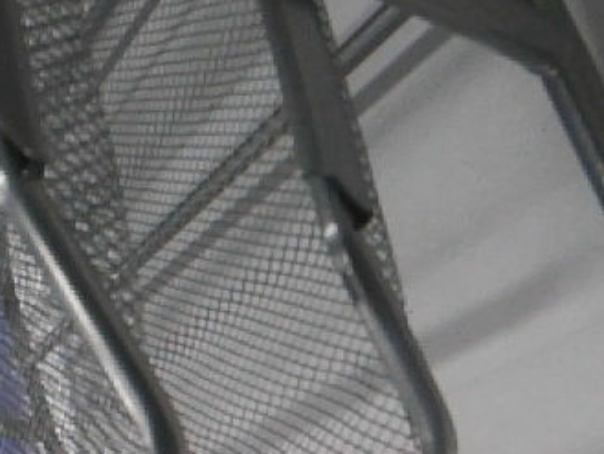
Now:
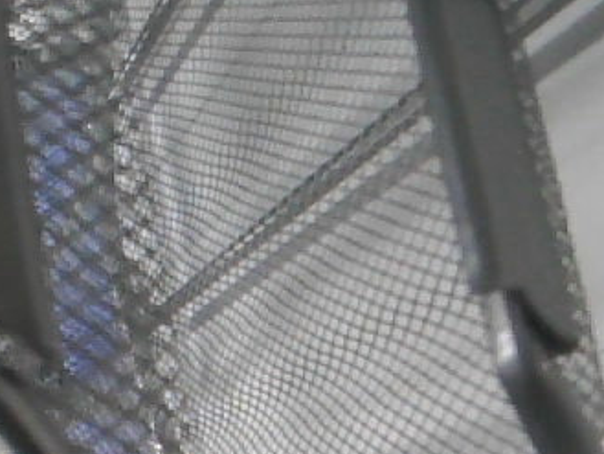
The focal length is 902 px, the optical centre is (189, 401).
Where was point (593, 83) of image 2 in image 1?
[396, 116]
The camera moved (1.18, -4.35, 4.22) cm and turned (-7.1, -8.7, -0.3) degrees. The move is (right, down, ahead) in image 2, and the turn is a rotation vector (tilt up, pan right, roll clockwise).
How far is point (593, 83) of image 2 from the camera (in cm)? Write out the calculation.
Match in image 1: (396, 116)
Lens distortion: small
Corrected for the turn = (396, 116) rotated by (7.1, 8.7, 0.3) degrees = (564, -29)
Shift in y = -29 - 83 = -112 px
Pixels from centre = -29 - 401 = -430 px
Depth = (focal length × move down - pixels from centre × move ahead) / shift = (902 × (-4.35) - (-430) × 4.22) / (-112) = (-3923.7 - (-1814.6)) / (-112) = -2109.1 / (-112) = 18.8 cm
